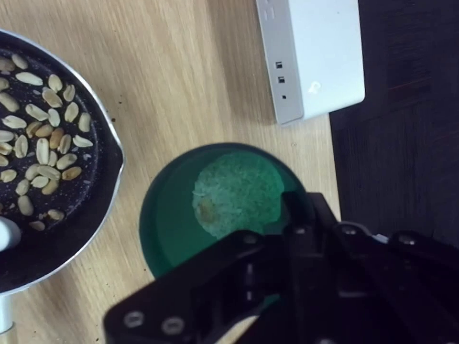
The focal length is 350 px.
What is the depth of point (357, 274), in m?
0.105
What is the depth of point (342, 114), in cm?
151.8
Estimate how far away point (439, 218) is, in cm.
207.9
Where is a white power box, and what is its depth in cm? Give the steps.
Pixel: (311, 35)
Edges: (266, 63), (361, 50)
Size in pixels = √((361 − 266)² + (63 − 50)²) = 96 px
Real size ≈ 9.3 cm
Distance from the camera = focal length × real size / size in pixels = 350 × 9.3 / 96 = 33.9 cm
